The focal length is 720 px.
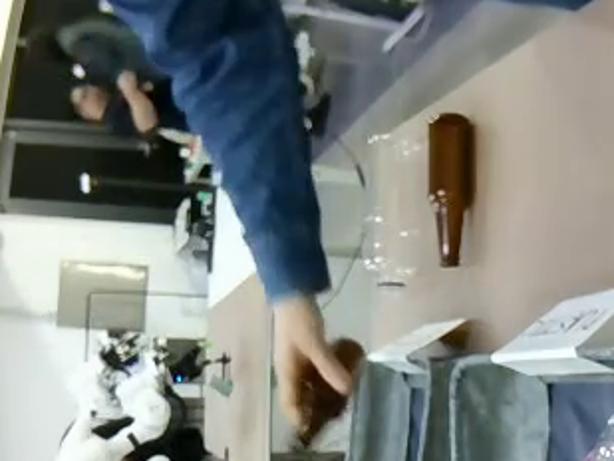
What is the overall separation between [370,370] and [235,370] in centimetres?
140.2

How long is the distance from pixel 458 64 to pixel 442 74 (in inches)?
5.26

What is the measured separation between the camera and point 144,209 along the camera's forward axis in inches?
221.78

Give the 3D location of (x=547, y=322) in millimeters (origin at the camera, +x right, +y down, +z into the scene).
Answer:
(212, 78, 613)

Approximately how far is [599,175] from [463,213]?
0.261 meters

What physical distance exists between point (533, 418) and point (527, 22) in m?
1.986

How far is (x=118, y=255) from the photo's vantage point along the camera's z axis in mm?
5521

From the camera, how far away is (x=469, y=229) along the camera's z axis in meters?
0.897

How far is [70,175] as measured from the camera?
5501mm

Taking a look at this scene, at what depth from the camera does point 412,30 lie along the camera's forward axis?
3.365 m

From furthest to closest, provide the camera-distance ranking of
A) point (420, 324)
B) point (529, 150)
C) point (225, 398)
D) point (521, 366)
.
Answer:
point (225, 398) > point (420, 324) > point (529, 150) > point (521, 366)

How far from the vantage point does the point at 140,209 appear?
562.1cm

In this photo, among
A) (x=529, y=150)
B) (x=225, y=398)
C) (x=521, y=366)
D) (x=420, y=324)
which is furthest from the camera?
(x=225, y=398)

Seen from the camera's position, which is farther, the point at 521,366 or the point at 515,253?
the point at 515,253

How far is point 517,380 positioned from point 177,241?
504.7 centimetres

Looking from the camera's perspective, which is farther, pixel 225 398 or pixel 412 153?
pixel 225 398

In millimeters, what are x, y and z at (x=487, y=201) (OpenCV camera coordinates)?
(217, -38, 860)

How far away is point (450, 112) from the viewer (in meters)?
0.980

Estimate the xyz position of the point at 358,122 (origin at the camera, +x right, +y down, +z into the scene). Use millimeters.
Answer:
(281, -605, 4003)

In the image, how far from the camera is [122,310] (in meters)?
5.474

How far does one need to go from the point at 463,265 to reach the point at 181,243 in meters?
4.673

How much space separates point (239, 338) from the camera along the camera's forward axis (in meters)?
2.298
